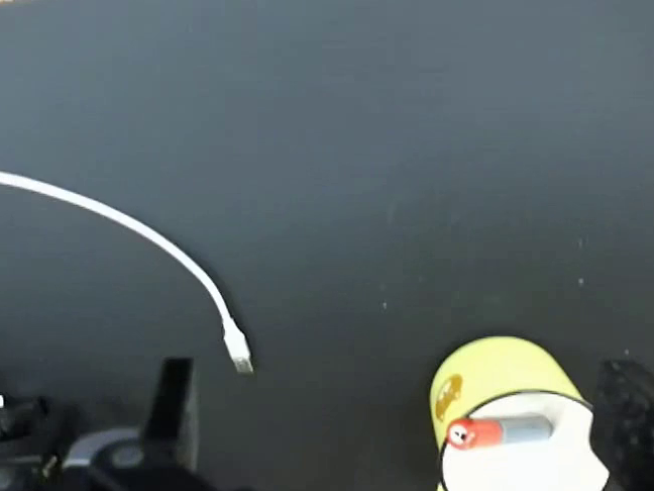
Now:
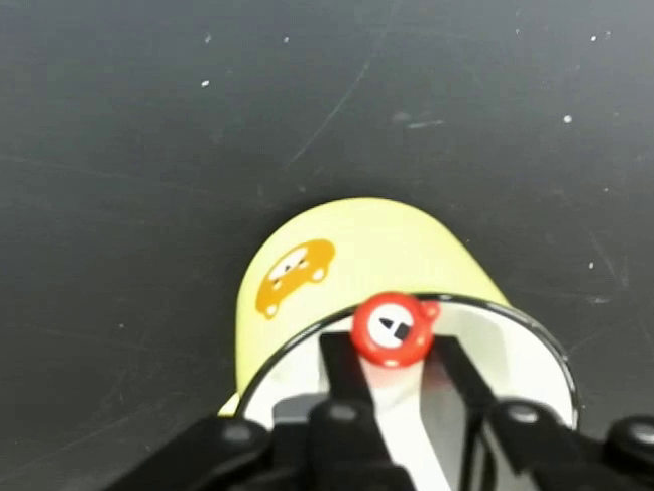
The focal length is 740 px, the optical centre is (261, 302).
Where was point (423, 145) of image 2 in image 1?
[506, 308]
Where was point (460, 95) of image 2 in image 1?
[518, 280]
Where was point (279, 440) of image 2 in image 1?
on the gripper
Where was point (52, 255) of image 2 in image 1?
[324, 400]
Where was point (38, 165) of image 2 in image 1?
[312, 358]
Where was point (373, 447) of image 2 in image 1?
on the gripper
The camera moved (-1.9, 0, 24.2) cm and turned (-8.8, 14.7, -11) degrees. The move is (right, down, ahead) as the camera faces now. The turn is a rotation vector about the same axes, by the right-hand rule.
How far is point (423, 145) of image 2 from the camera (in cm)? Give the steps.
In image 1: (506, 308)
Lens distortion: small
Without the rotation = (506, 308) rotated by (8.8, -14.7, 11) degrees = (315, 223)
Disparity in x = 315 − 423 = -108 px
Pixels from centre = 315 − 261 = 54 px
Depth = (focal length × move right − pixels from centre × move ahead) ÷ disparity = (740 × (-1.9) − 54 × 24.2) ÷ (-108) = (-1406 − 1306.8) ÷ (-108) = -2712.8 ÷ (-108) = 25.1 cm
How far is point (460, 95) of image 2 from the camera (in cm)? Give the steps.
In image 1: (518, 280)
Lens distortion: small
Without the rotation = (518, 280) rotated by (8.8, -14.7, 11) degrees = (331, 199)
Disparity in x = 331 − 460 = -129 px
Pixels from centre = 331 − 261 = 70 px
Depth = (focal length × move right − pixels from centre × move ahead) ÷ disparity = (740 × (-1.9) − 70 × 24.2) ÷ (-129) = (-1406 − 1694) ÷ (-129) = -3100 ÷ (-129) = 24.0 cm
